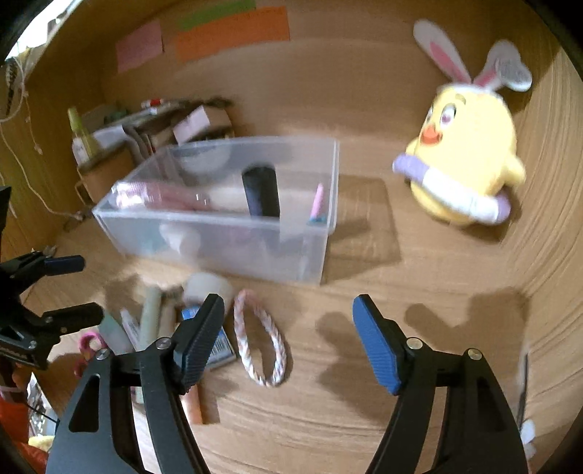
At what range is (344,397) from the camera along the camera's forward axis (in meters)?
0.13

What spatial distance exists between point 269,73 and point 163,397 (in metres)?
0.38

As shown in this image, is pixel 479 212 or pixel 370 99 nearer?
pixel 479 212

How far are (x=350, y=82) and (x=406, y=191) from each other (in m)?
0.18

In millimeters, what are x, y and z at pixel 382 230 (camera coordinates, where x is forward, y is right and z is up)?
(238, 108, 13)

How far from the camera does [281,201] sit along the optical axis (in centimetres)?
28.7

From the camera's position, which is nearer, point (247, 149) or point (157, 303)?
point (157, 303)

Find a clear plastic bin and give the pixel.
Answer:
[226,240]

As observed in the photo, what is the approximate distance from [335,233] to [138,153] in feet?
1.05

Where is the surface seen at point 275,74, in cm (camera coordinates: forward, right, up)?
(27.5, -1.8, 25.8)

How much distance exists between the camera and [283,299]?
0.19 metres

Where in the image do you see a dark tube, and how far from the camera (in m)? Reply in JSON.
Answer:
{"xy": [261, 191], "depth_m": 0.161}

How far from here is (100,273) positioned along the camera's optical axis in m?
0.22

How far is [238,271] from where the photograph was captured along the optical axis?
0.21m

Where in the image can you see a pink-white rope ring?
(258, 337)

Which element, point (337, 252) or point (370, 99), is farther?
point (370, 99)

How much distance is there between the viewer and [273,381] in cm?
13.9

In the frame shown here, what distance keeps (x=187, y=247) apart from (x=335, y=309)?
143mm

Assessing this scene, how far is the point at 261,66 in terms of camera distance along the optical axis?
269mm

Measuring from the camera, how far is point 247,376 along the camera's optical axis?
0.467 feet
